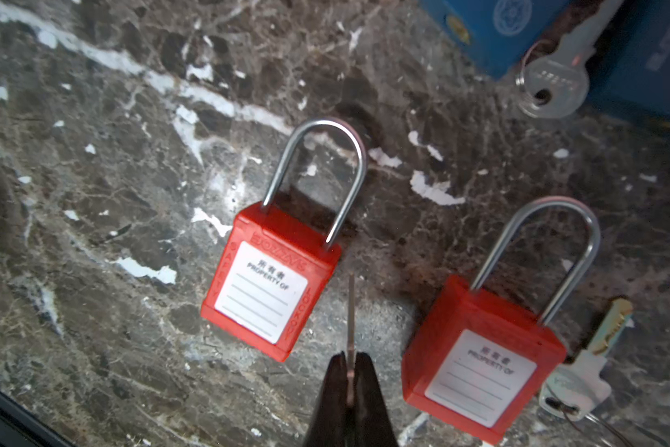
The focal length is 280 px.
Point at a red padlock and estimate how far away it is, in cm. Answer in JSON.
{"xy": [484, 352], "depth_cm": 9.4}
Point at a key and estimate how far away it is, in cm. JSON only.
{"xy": [555, 78], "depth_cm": 8.5}
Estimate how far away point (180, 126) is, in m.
0.111
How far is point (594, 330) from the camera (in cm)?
10.7
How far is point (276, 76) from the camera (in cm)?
10.2
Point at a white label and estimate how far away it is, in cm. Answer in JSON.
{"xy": [481, 376], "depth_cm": 9.6}
